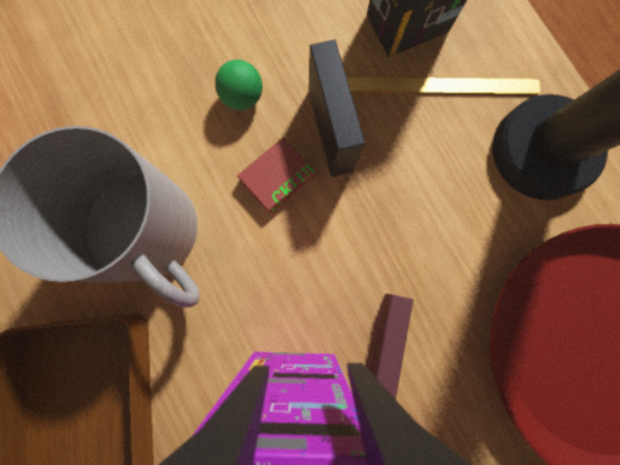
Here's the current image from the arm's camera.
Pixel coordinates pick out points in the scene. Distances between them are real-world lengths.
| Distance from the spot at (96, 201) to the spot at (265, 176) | 14.3 cm |
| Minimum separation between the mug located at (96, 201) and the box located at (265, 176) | 4.4 cm |
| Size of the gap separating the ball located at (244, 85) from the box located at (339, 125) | 3.9 cm |
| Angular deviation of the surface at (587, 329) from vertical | 90° |
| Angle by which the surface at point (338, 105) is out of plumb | 90° |
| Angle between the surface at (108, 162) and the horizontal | 90° |
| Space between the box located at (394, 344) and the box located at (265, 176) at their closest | 11.5 cm |
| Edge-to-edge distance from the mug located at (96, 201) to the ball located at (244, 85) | 7.8 cm |
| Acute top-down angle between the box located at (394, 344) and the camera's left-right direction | 77° |
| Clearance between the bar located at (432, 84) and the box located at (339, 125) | 0.9 cm |
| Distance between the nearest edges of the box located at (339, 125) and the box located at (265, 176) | 1.4 cm |
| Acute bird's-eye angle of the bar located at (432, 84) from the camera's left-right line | 0° |
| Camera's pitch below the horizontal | 82° |
